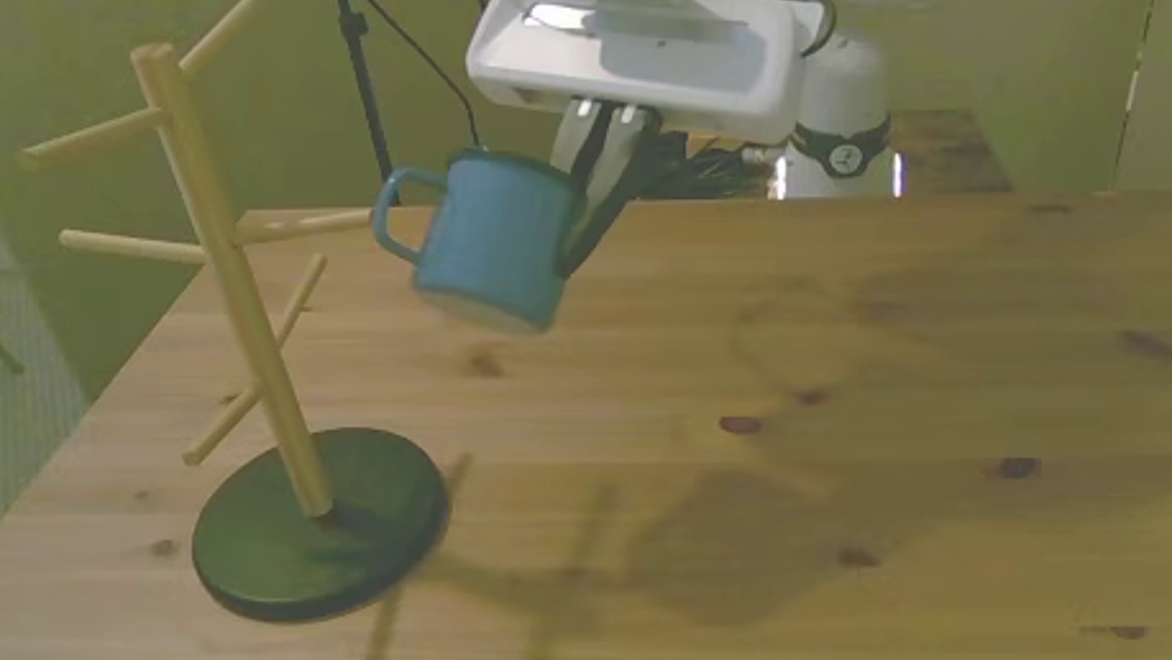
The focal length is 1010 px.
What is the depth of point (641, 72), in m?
0.549
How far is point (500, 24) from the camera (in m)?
0.592
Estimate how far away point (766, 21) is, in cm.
53.7
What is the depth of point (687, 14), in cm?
55.5
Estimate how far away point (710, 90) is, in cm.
53.1
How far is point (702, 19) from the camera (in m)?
0.553
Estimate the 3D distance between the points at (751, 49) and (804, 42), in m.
0.031
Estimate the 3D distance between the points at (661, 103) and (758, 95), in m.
0.055
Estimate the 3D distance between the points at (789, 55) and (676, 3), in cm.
7.5
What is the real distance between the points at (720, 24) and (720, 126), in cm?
5.5
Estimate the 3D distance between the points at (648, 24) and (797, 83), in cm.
9.3
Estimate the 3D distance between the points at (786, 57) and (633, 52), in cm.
8.8
